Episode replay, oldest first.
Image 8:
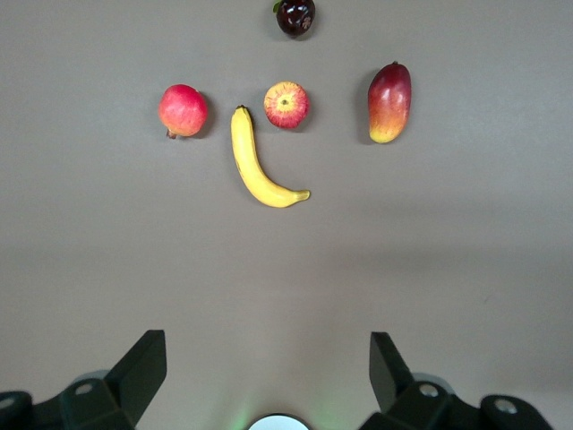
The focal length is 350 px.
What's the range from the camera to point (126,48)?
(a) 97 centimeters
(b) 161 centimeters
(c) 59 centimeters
c
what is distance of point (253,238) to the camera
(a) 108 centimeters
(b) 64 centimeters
b
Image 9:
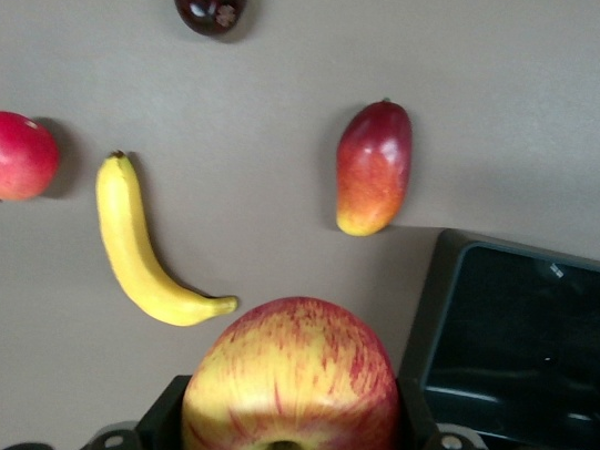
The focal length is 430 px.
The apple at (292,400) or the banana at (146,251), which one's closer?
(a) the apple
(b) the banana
a
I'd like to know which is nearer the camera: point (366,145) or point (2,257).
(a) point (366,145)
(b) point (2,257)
a
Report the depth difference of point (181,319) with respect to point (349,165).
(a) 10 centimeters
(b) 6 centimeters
b
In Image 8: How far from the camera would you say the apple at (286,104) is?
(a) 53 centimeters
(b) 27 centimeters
a
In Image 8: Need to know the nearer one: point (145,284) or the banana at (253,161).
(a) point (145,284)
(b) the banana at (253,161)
b
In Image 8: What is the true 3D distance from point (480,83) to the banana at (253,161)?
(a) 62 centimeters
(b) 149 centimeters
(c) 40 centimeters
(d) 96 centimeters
c
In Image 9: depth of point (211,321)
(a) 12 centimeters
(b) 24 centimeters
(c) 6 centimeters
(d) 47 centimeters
d
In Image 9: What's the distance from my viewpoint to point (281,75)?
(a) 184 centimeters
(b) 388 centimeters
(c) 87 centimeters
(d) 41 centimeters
d
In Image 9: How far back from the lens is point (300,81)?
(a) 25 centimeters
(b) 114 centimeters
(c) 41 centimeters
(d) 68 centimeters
c
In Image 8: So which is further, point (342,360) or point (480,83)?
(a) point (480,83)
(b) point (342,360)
b
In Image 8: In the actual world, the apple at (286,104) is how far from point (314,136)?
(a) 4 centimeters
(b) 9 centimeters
b
